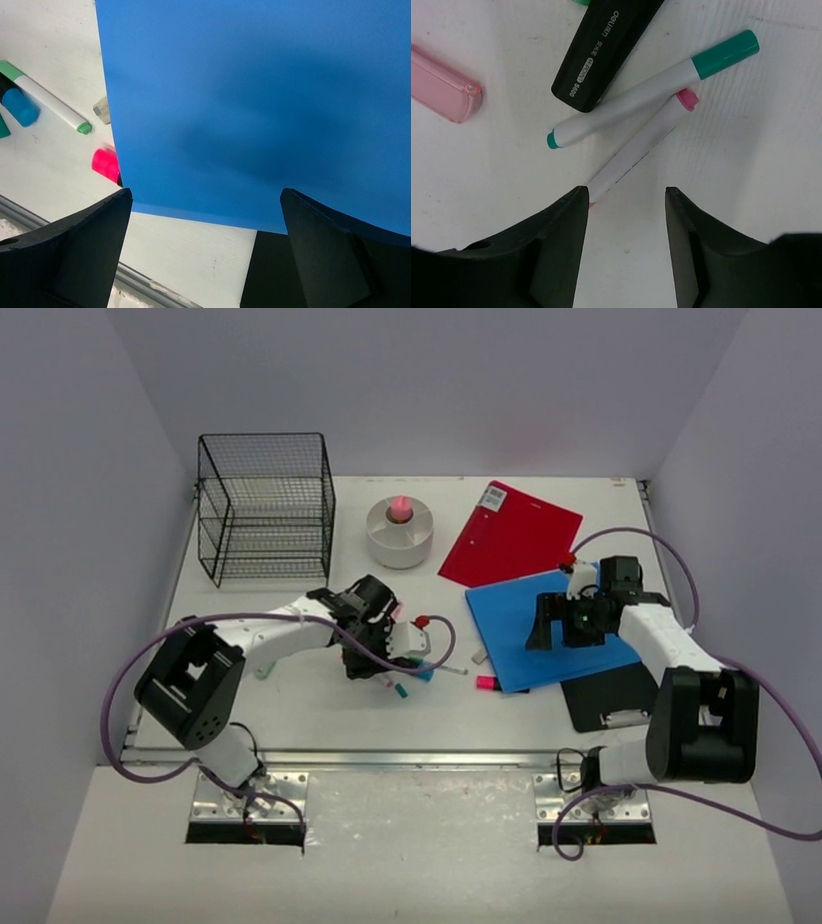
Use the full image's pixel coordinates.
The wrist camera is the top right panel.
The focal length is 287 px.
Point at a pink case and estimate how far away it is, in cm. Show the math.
Location: (437, 81)
Edges: (421, 104), (446, 63)
Size in pixels = √((446 - 421)² + (104 - 63)²) = 48 px
True size ≈ 2.6 cm
Distance = focal length · true size / size in pixels = 287 · 2.6 / 48 = 15.5 cm
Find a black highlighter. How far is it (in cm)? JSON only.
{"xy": [609, 44], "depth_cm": 13.1}
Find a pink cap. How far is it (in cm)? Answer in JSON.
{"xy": [687, 99], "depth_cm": 14.9}
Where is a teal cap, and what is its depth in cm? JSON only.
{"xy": [726, 54], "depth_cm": 13.5}
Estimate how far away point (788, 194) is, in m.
0.18
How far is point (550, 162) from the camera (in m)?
0.18
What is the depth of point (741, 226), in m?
0.20
